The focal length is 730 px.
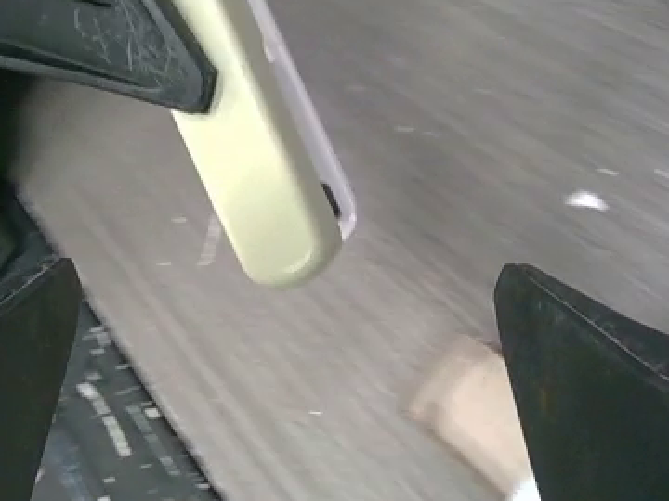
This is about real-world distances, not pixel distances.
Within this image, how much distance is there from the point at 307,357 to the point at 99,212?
0.16 metres

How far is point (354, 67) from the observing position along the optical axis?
33.2cm

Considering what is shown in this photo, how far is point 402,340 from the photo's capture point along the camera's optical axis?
294 mm

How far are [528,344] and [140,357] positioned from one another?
0.877ft

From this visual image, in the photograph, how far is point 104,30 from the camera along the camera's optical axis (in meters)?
0.18

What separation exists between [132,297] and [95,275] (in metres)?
0.03

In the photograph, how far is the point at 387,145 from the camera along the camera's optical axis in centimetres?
31.5

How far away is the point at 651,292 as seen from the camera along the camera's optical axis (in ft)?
0.83

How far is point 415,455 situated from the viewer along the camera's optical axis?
0.28m

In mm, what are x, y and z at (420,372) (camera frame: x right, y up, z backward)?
(33, -46, -288)

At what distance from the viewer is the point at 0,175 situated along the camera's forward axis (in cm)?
45.7

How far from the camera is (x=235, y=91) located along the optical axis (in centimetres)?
19.3

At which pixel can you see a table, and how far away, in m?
(342, 435), 0.299 m

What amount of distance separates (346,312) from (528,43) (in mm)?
132

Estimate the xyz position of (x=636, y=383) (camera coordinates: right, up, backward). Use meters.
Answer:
(0.037, -0.016, -0.094)

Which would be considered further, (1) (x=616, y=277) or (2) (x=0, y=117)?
(2) (x=0, y=117)

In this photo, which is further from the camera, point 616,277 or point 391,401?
point 391,401

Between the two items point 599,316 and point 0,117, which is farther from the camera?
point 0,117
